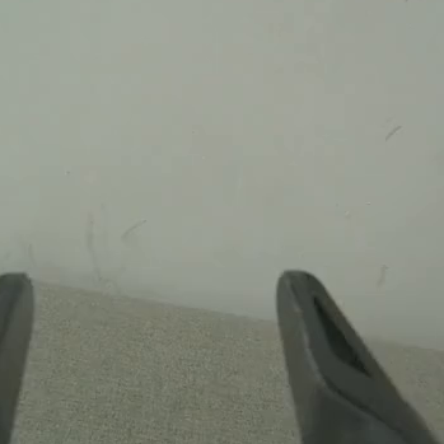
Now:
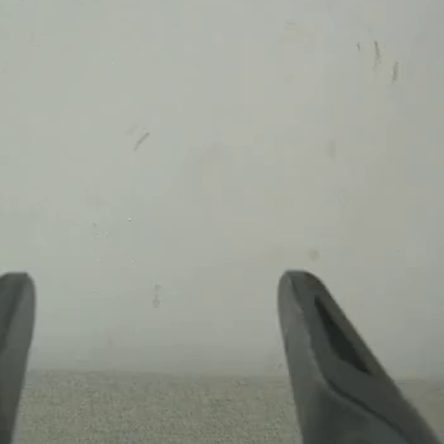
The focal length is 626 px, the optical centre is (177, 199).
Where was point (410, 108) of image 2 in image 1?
out of view
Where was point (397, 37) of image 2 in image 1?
out of view
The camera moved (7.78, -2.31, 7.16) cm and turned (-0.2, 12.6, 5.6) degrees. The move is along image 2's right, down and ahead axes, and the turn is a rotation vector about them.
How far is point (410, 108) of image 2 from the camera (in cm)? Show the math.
Same point in image 1: out of view, so can't triangulate
Depth: about 46.4 cm
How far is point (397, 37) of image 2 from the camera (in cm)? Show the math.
Same point in image 1: out of view, so can't triangulate
Depth: about 44.5 cm
